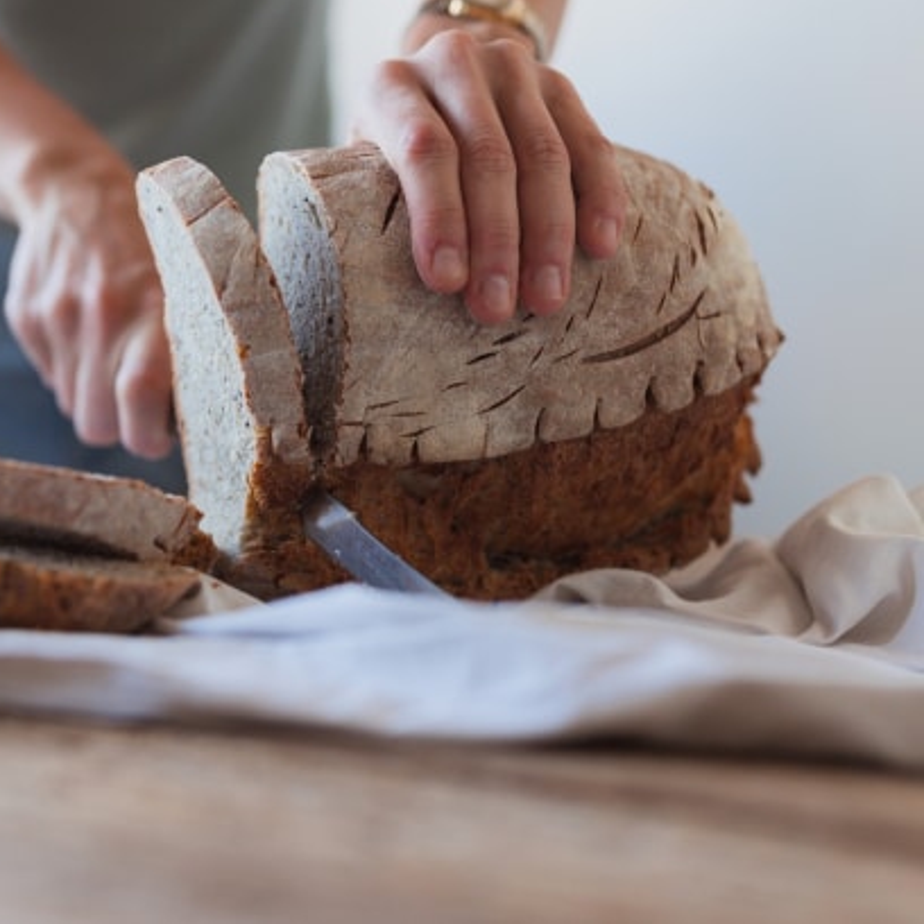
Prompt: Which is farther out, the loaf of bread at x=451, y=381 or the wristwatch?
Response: the wristwatch

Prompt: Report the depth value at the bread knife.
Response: 927 mm

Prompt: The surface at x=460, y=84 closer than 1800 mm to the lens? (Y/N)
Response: Y

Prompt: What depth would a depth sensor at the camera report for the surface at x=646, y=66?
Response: 1558 mm

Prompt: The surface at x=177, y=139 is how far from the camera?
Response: 1439 mm

